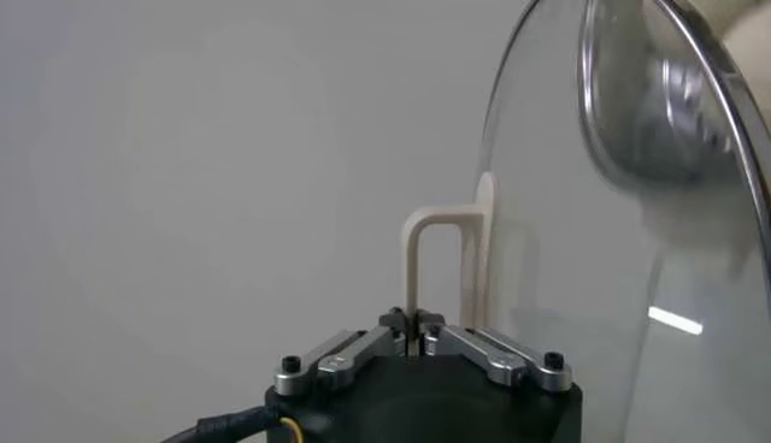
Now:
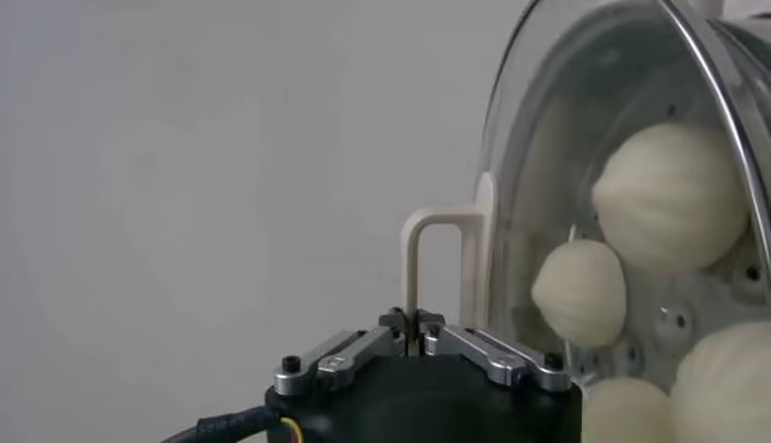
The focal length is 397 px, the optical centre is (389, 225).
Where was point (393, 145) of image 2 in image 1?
out of view
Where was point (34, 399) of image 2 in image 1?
[103, 225]
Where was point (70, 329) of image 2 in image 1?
[137, 154]
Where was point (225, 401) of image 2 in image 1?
[283, 232]
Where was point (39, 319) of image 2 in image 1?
[108, 144]
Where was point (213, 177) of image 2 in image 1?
out of view
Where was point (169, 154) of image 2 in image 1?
out of view
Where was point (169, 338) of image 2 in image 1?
[230, 165]
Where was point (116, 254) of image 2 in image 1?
[182, 76]
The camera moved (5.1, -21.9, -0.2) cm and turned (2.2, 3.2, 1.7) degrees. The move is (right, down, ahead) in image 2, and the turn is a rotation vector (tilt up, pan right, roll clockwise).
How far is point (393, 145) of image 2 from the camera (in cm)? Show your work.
In image 1: out of view, so can't triangulate
Depth by eye ≈ 50.6 cm
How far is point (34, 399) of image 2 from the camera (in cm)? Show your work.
In image 1: (103, 225)
Lens distortion: small
Corrected for the turn = (103, 225) rotated by (-2.2, -3.2, -1.7) degrees = (68, 250)
Shift in y = 250 − 399 = -149 px
Pixels from centre = 250 − 225 = 25 px
Depth = (focal length × move down − pixels from centre × move ahead) ÷ shift = (397 × (-21.9) − 25 × (-0.2)) ÷ (-149) = (-8694.3 − (-5)) ÷ (-149) = -8689.3 ÷ (-149) = 58.3 cm
